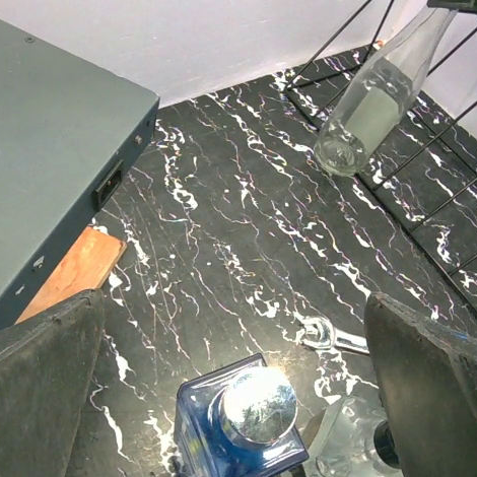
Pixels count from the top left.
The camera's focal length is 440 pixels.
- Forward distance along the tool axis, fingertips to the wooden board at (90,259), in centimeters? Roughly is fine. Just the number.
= 26
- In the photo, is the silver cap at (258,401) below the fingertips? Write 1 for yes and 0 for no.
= 1
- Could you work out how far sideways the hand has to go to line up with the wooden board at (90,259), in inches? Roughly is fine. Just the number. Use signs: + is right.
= -7
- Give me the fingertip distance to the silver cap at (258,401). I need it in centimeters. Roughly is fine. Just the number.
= 7
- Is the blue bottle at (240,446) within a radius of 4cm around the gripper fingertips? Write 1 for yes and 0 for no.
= 0
